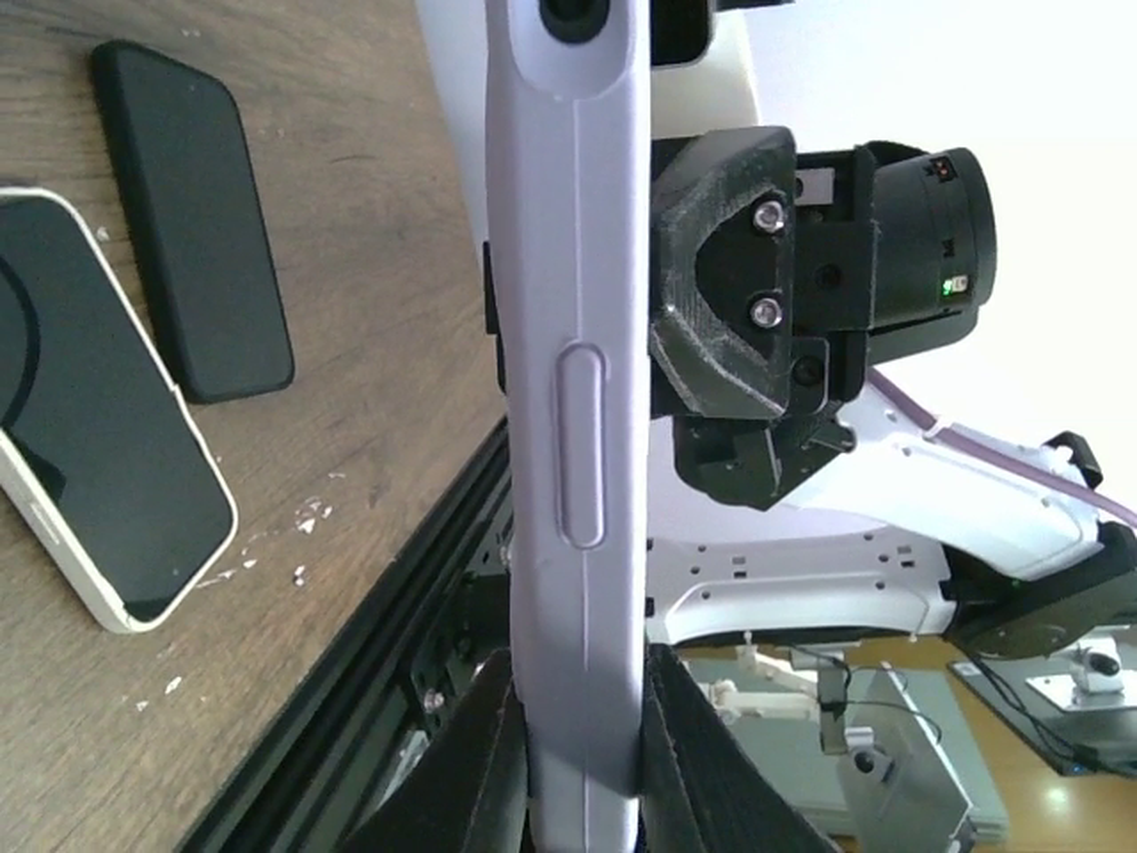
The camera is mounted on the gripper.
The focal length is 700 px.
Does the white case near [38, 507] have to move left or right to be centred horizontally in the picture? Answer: Right
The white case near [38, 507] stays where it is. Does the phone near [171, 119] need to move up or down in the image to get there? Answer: Down
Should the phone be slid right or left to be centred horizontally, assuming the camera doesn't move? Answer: Right
